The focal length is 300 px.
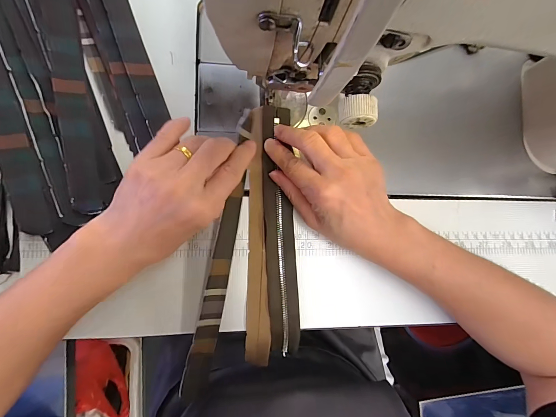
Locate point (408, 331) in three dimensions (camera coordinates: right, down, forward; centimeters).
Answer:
(32.7, 30.9, 74.0)

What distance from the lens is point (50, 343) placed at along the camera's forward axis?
20.3 centimetres

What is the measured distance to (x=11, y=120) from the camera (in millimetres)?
232

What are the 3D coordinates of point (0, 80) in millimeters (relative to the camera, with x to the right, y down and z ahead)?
(-215, -99, 233)

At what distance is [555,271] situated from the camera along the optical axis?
0.303 m

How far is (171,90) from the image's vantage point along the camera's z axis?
0.270 metres

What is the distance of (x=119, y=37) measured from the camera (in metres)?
0.256

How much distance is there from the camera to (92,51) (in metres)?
0.260

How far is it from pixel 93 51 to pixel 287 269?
25.4cm

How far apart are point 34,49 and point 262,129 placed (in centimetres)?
19.3

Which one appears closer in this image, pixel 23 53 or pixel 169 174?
pixel 169 174

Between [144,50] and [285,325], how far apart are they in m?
0.275

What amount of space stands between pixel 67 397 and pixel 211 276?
0.435m

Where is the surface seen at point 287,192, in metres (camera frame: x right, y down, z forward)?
(0.008, -0.014, 0.258)

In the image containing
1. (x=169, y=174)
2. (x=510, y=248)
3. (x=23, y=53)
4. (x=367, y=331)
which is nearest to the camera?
(x=169, y=174)

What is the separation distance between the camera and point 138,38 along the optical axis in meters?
0.266

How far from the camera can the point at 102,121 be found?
0.257 m

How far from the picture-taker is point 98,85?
0.849 ft

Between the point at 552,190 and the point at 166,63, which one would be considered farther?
the point at 552,190

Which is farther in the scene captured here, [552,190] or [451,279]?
[552,190]

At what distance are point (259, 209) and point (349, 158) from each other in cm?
9.1

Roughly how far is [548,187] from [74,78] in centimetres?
46.5

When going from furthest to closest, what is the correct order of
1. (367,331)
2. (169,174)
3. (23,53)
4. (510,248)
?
(367,331)
(510,248)
(23,53)
(169,174)
